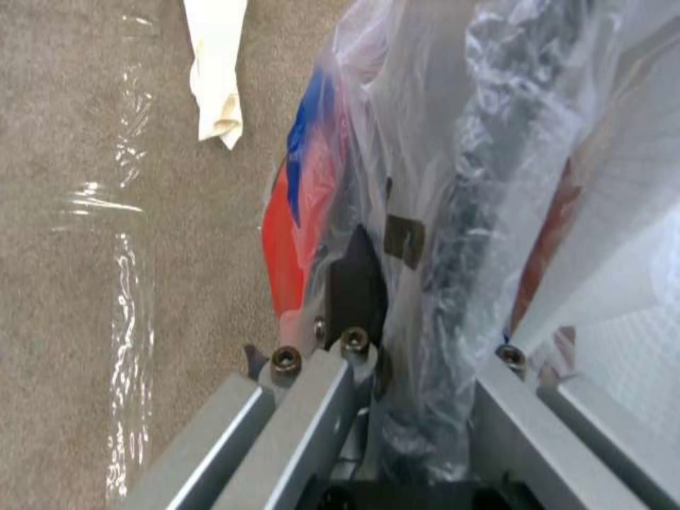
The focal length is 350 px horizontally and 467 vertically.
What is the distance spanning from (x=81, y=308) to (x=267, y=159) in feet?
0.791

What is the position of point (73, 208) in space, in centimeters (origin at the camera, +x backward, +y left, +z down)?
(-37.9, 29.5, -3.8)

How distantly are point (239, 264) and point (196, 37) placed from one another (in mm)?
214

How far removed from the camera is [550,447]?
0.218 feet

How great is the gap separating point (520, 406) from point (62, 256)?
450mm

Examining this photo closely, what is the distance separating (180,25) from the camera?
0.440m

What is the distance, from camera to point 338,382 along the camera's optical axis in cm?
8.4

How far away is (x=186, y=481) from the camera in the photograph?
0.063 m

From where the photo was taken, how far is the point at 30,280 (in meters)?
0.358

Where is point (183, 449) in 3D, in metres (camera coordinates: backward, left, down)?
(-0.068, 0.031, 0.029)

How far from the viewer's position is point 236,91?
16.38 inches

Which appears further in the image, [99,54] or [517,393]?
[99,54]

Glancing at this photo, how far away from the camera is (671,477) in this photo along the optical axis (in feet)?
0.204

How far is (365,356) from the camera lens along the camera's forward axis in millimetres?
95

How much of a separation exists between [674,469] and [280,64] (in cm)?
47.8

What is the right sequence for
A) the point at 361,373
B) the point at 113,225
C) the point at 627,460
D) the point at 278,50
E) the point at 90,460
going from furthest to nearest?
the point at 278,50, the point at 113,225, the point at 90,460, the point at 361,373, the point at 627,460

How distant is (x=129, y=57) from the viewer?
0.419m

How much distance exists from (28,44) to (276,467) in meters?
0.517

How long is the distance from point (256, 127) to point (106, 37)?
194 mm

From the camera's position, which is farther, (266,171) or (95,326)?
(266,171)

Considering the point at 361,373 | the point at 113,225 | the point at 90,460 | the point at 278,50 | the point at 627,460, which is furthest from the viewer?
the point at 278,50

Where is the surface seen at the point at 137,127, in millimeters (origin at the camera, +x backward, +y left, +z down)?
(-410, 241, -114)
